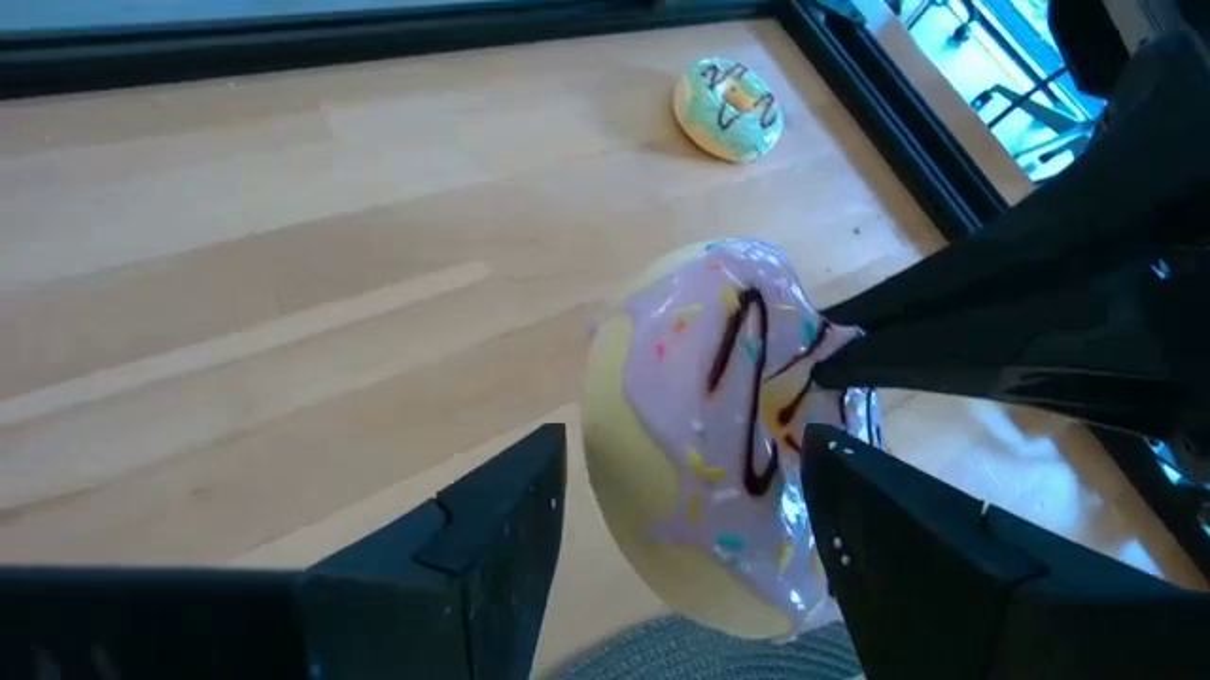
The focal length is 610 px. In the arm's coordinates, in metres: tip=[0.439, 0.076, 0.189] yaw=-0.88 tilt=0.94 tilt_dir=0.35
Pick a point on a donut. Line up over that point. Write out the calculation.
Donut: pixel (725, 102)
Spot straight below the gripper: (645, 467)
Offset right in the picture ≈ 0.140 m
Offset up in the picture ≈ 0.326 m
Picture right, in the arm's axes = (cos(yaw), sin(yaw)) = (cos(-0.88), sin(-0.88)) = (0.637, -0.771)
Picture up, in the arm's axes = (-sin(yaw), cos(yaw)) = (0.771, 0.637)
Move = offset right × picture right + offset up × picture up = 0.140 × (0.637, -0.771) + 0.326 × (0.771, 0.637) = (0.341, 0.100) m
Goal = tip + move = (0.439, 0.076) + (0.341, 0.100) = (0.780, 0.176) m
Length of the move = √(0.341² + 0.100²) = 0.355 m
Lined up already (within 0.02 m)? 0.355 ≥ 0.02, so no
